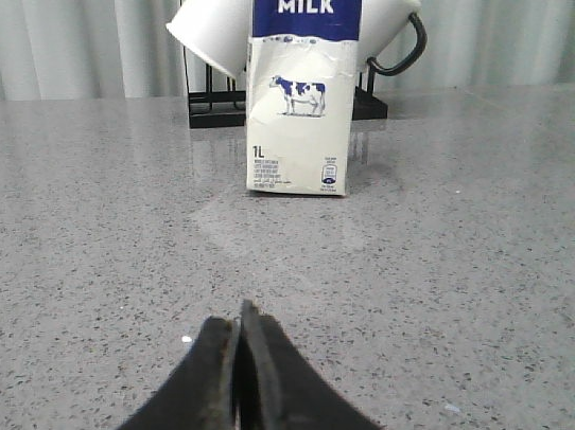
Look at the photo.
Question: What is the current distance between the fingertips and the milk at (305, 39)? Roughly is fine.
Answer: The milk lies roughly 28cm from the fingertips.

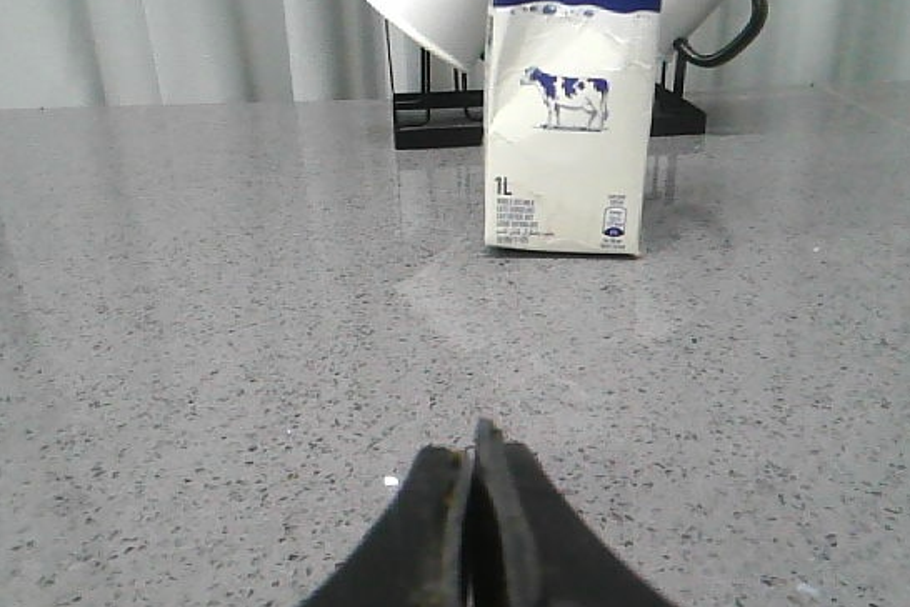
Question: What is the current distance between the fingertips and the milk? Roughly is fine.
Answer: The milk lies roughly 28cm from the fingertips.

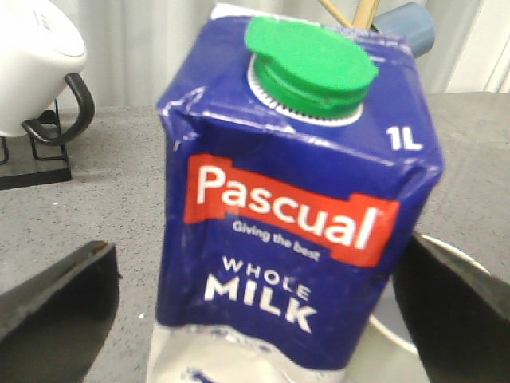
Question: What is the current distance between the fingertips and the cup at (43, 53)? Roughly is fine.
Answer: The cup at (43, 53) lies roughly 25cm from the fingertips.

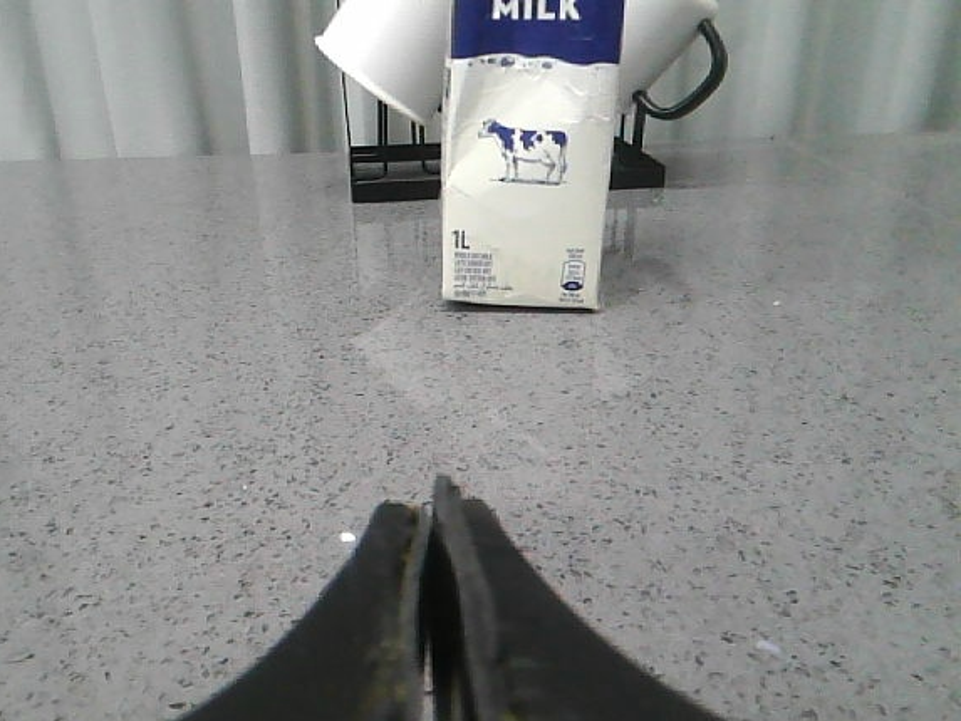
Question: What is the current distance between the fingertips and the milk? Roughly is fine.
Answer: The milk lies roughly 28cm from the fingertips.

